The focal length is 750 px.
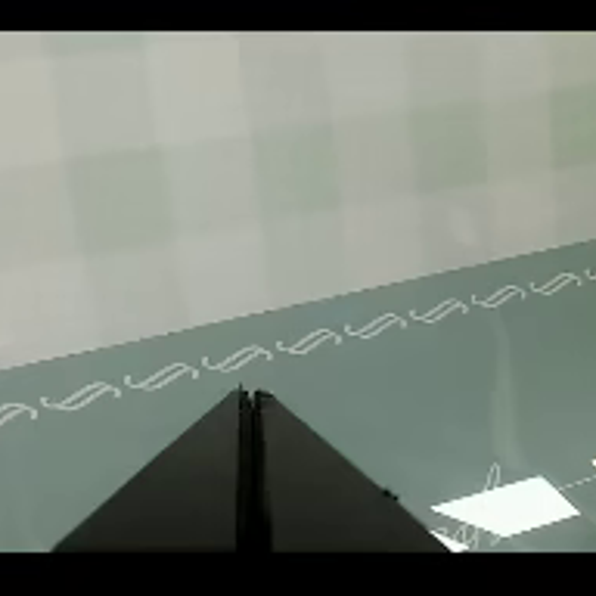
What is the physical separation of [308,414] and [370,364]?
39 millimetres

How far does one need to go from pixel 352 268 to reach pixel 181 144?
98 mm

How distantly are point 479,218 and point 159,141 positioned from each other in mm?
164

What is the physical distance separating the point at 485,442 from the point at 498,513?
4.2cm

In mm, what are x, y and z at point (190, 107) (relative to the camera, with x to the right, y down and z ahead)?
(-45, -81, 313)

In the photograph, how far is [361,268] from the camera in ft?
1.163

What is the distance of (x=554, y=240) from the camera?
0.395 metres

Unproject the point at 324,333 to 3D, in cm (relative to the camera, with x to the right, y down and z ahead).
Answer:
(1.2, 1.7, 35.1)

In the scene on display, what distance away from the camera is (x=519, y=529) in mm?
410

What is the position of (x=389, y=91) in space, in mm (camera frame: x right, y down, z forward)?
(42, -96, 348)

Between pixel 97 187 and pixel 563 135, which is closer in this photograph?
pixel 97 187

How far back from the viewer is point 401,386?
1.218 feet

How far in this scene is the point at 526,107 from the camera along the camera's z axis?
1.235 ft

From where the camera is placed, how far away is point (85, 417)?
314 mm

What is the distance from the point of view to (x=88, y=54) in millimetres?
295

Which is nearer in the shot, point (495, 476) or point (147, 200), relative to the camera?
point (147, 200)

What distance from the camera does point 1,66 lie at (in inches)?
11.16

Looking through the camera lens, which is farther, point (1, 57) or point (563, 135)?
point (563, 135)

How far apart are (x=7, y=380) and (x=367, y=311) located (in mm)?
165

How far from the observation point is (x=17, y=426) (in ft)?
0.994

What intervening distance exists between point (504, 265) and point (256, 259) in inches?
5.27
